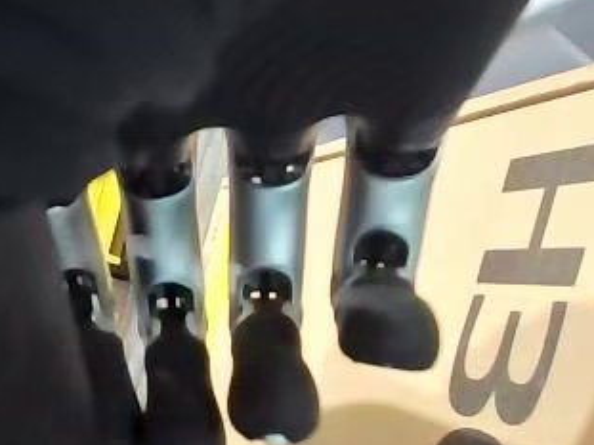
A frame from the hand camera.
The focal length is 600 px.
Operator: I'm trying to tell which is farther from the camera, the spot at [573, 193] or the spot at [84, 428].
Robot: spot at [573, 193]
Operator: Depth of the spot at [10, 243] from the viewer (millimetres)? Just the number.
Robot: 66
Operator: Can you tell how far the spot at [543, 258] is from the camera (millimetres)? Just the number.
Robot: 237
